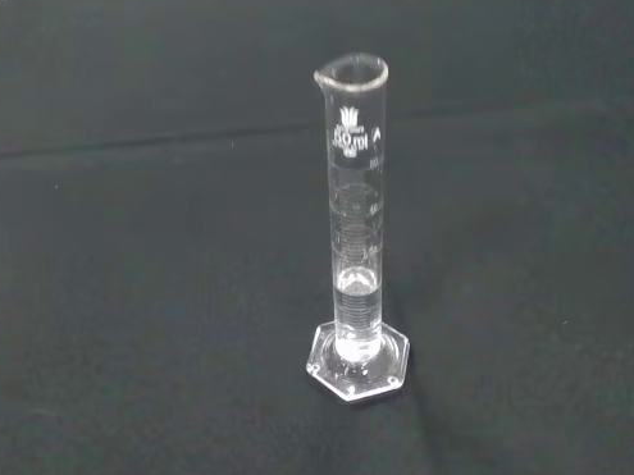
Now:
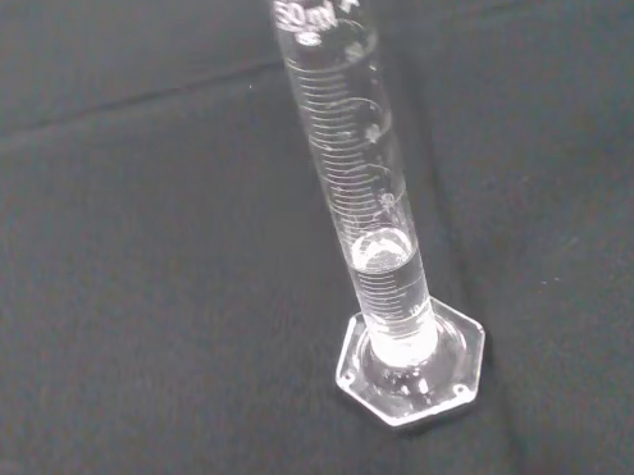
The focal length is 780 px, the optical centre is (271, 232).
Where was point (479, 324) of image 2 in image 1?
[406, 338]
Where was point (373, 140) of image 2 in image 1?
[372, 213]
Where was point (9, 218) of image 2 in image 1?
[32, 223]
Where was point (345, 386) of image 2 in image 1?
[313, 372]
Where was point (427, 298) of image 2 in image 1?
[380, 317]
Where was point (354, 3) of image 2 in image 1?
[378, 136]
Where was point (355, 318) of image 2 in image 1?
[320, 327]
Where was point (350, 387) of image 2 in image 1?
[317, 373]
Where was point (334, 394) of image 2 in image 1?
[304, 377]
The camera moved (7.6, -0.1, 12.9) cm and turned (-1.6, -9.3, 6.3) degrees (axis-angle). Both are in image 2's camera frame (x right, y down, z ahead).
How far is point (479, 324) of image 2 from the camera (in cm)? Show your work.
Same point in image 1: (406, 338)
Lens distortion: small
With the camera's turn undone = (406, 338) rotated by (1.6, 9.3, -6.3) degrees = (551, 297)
Shift in x = 551 − 479 = 72 px
Pixels from centre = 551 − 271 = 280 px
Depth = (focal length × move right − pixels from centre × move ahead) ÷ shift = (780 × 7.6 − 280 × 12.9) ÷ 72 = (5928 − 3612) ÷ 72 = 2316 ÷ 72 = 32.2 cm
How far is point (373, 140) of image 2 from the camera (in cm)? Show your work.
Same point in image 1: (372, 213)
Lens distortion: small
With the camera's turn undone = (372, 213) rotated by (1.6, 9.3, -6.3) degrees = (501, 172)
Shift in x = 501 − 373 = 128 px
Pixels from centre = 501 − 271 = 230 px
Depth = (focal length × move right − pixels from centre × move ahead) ÷ shift = (780 × 7.6 − 230 × 12.9) ÷ 128 = (5928 − 2967) ÷ 128 = 2961 ÷ 128 = 23.1 cm
